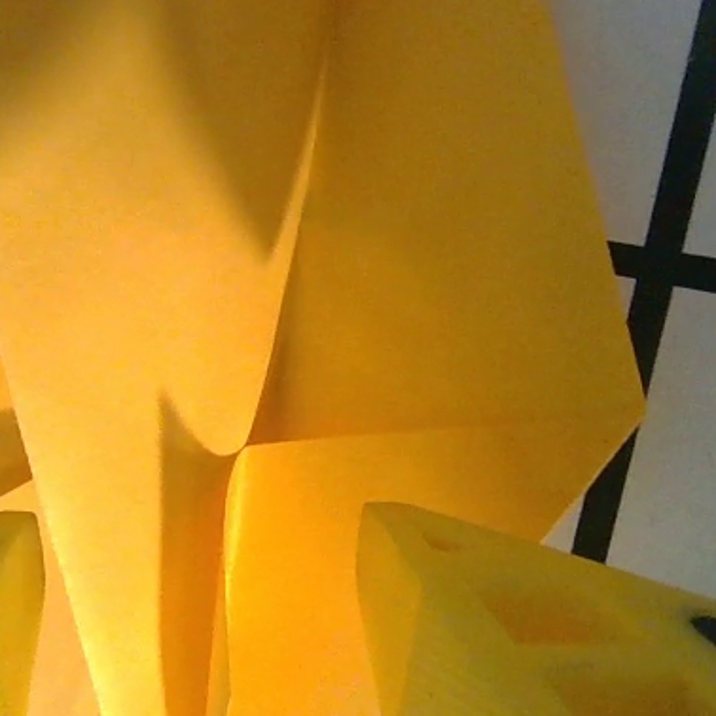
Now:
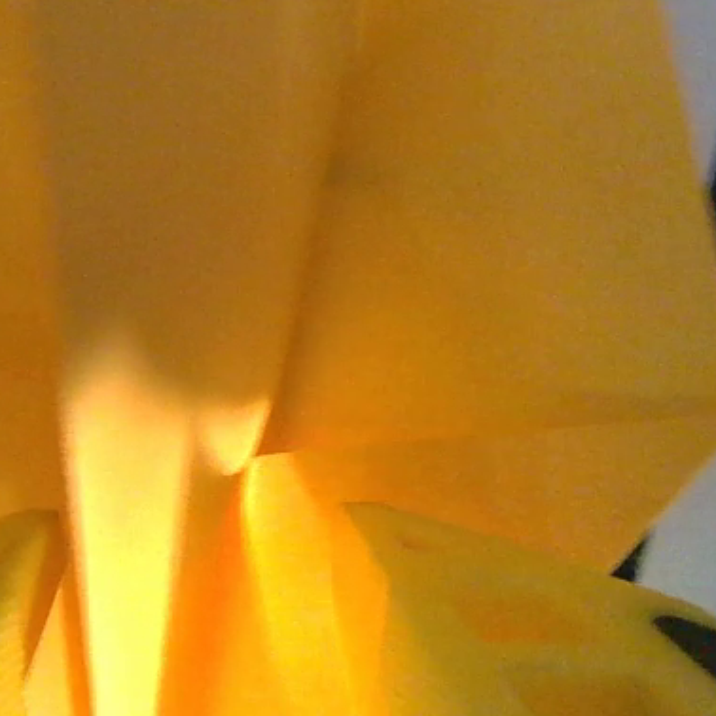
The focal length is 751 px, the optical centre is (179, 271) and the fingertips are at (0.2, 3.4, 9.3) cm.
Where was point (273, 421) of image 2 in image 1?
[260, 416]
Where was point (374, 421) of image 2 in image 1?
[345, 417]
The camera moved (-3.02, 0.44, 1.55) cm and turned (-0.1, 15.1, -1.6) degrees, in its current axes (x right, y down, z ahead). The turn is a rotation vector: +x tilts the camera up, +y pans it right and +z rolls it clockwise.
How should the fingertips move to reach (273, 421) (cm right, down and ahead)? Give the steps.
Same point in image 1: (260, 416)
Lens distortion: small
Corrected for the turn = (260, 416) rotated by (0.1, -15.1, 1.6) degrees = (57, 415)
Parallax in x = 57 − 273 = -216 px
Pixels from centre = 57 − 179 = -122 px
Depth = (focal length × move right − pixels from centre × move ahead) / parallax = (751 × (-3.02) − (-122) × 1.55) / (-216) = (-2268.02 − (-189.1)) / (-216) = -2078.92 / (-216) = 9.6 cm
Right of the camera = (x − centre x) × depth / focal length = (273 − 179) × 9.6 / 751 = 1.2 cm
Down from the camera = (y − centre y) × depth / focal length = (421 − 271) × 9.6 / 751 = 1.9 cm
Offset = (right, down, depth) − fingertips = (1.2, 1.9, 9.6) − (0.2, 3.4, 9.3) = (1.0, -1.5, 0.3) cm
Between the fingers? maybe
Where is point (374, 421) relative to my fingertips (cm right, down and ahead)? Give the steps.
Same point in image 1: (345, 417)
Lens distortion: small
Corrected for the turn = (345, 417) rotated by (0.1, -15.1, 1.6) degrees = (140, 414)
Parallax in x = 140 − 374 = -234 px
Pixels from centre = 140 − 179 = -39 px
Depth = (focal length × move right − pixels from centre × move ahead) / parallax = (751 × (-3.02) − (-39) × 1.55) / (-234) = (-2268.02 − (-60.45)) / (-234) = -2207.57 / (-234) = 9.4 cm
Right of the camera = (x − centre x) × depth / focal length = (374 − 179) × 9.4 / 751 = 2.4 cm
Down from the camera = (y − centre y) × depth / focal length = (421 − 271) × 9.4 / 751 = 1.9 cm
Offset = (right, down, depth) − fingertips = (2.4, 1.9, 9.4) − (0.2, 3.4, 9.3) = (2.2, -1.5, 0.1) cm
Between the fingers? maybe
